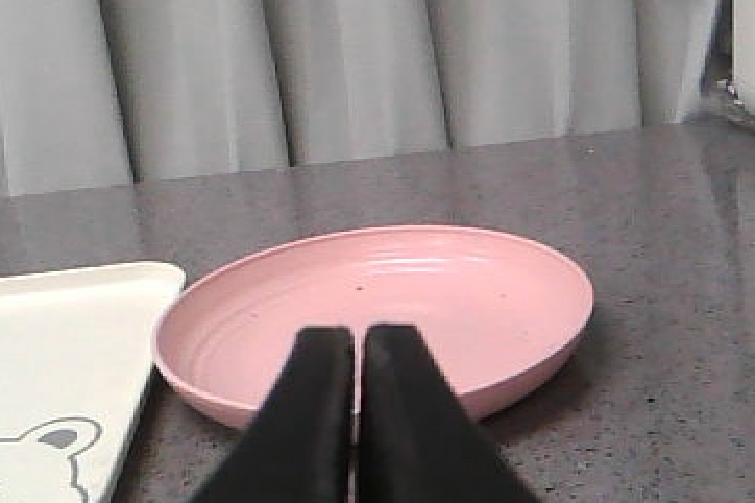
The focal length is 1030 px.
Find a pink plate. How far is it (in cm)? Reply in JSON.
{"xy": [497, 301], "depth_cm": 50.8}
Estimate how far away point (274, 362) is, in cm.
47.5
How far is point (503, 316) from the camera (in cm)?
49.3
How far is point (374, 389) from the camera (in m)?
0.10
